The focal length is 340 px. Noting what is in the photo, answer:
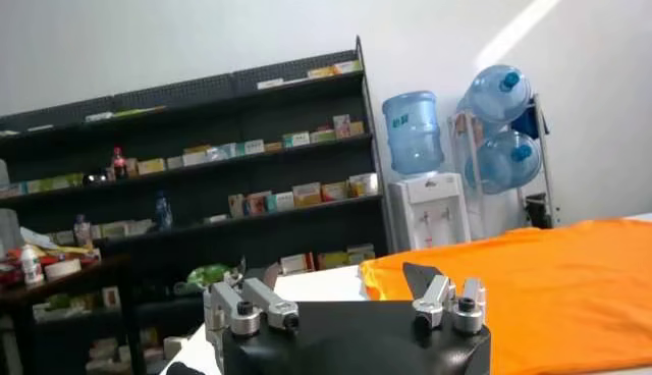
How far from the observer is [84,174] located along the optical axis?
188.1 cm

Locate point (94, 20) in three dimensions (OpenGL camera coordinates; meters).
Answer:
(-1.334, 0.987, -1.913)

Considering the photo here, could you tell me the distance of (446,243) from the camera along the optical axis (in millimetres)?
1609

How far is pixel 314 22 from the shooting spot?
1.886m

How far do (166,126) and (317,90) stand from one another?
882 mm

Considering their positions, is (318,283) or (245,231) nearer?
(318,283)

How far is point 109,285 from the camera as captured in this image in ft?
6.350

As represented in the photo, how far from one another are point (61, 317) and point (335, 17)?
2.223m

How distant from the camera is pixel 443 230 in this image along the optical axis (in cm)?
159.9

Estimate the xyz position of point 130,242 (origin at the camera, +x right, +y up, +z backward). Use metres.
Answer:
(-1.136, -0.285, -1.941)

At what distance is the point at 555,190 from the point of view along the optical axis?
1.913m

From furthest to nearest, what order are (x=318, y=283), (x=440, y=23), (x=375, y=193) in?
(x=440, y=23) → (x=375, y=193) → (x=318, y=283)

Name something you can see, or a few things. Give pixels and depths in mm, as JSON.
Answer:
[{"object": "wall", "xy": [515, 31], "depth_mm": 1859}]

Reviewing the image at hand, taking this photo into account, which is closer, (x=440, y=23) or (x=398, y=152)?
(x=398, y=152)

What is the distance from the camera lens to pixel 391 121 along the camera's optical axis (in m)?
1.641

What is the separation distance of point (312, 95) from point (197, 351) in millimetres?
1559

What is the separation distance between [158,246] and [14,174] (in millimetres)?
934

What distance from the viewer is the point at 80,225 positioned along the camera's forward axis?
5.148 feet
